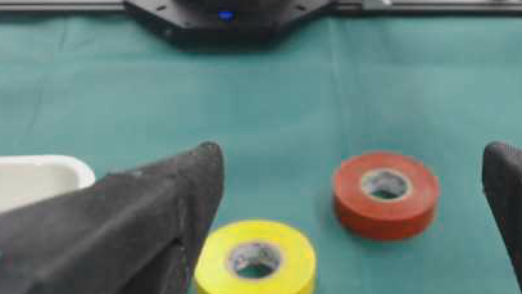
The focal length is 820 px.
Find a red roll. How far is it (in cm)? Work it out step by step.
Location: (385, 193)
Endpoints: (334, 196), (437, 196)
Apparent size = 437 - 334 = 103 px
Real size ≈ 7.3 cm
Distance from the camera = focal length * real size / apparent size = 820 * 7.3 / 103 = 58.1 cm
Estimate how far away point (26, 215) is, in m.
0.113
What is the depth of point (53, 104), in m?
0.662
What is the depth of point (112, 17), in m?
0.787
